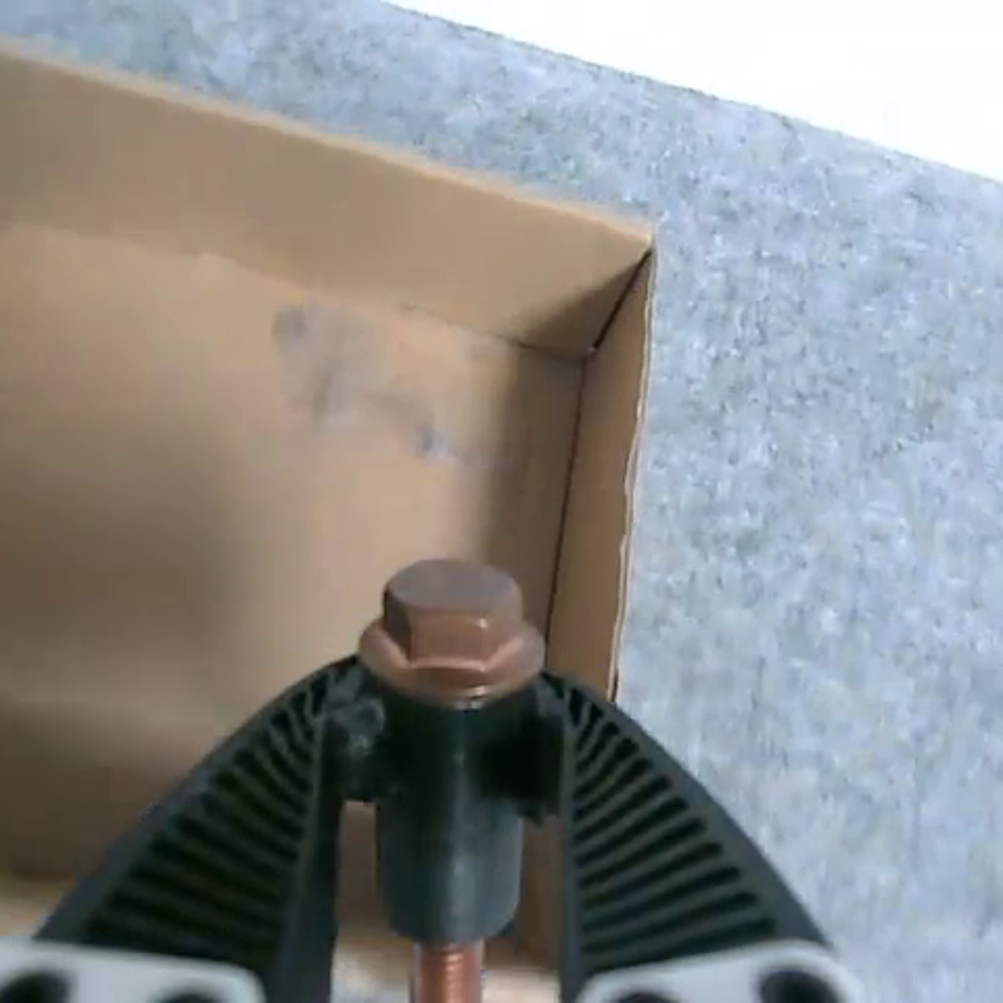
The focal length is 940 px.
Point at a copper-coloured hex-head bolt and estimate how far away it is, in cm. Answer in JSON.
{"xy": [450, 642], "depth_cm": 10.0}
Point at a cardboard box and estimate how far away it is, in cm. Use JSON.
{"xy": [176, 364], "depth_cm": 23.4}
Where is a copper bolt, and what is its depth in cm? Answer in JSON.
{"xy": [435, 970], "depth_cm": 12.1}
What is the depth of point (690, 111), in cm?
30.7
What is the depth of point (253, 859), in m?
0.09
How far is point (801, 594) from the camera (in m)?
0.25
